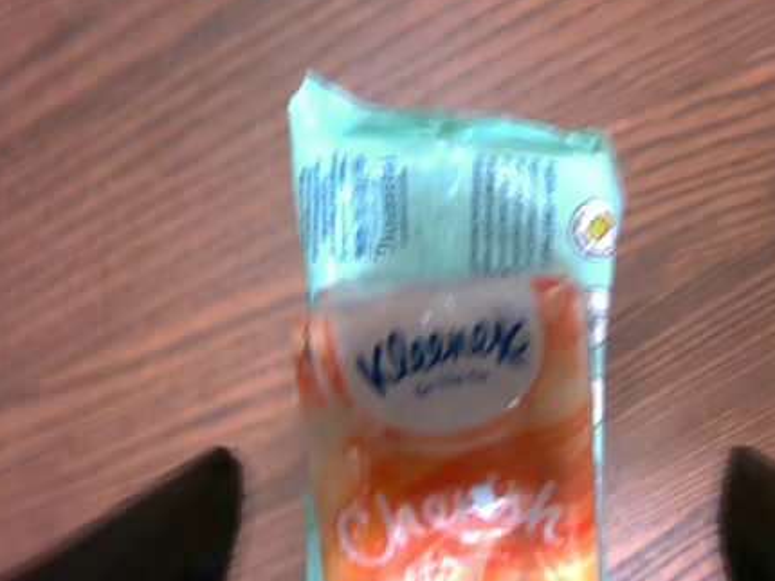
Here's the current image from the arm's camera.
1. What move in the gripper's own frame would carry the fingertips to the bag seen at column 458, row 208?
left 3 mm, up 30 mm, forward 45 mm
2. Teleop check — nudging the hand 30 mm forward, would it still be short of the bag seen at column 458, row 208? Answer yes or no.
yes
